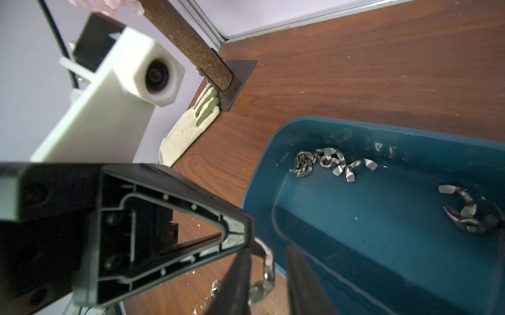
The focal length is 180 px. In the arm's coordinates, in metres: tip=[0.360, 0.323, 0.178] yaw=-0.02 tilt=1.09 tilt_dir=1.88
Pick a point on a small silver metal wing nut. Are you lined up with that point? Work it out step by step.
Small silver metal wing nut: at (269, 270)
Spot straight below the gripper: (331, 266)
Offset right in the image ≈ 0.001 m
Offset up in the image ≈ -0.005 m
Image right, in the arm's axes = (cos(yaw), sin(yaw)) = (cos(-0.02), sin(-0.02)) = (1.000, -0.020)
Image up, in the arm's axes = (-sin(yaw), cos(yaw)) = (0.020, 1.000)
Move = offset right × image right + offset up × image up = 0.001 × (1.000, -0.020) + (-0.005) × (0.020, 1.000) = (0.001, -0.005) m
Goal = tip + move = (0.360, 0.323) + (0.001, -0.005) = (0.361, 0.318) m
Distance to move = √(0.001² + (-0.005)²) = 0.005 m
Lined up (within 0.02 m)? 0.005 < 0.02, so yes
